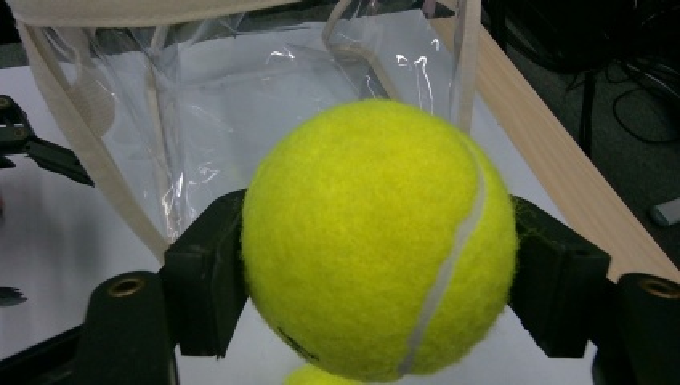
[INFO] estimated depth of the held tennis ball at 377,241: 49 mm
[INFO] range to point 55,310: 251 mm
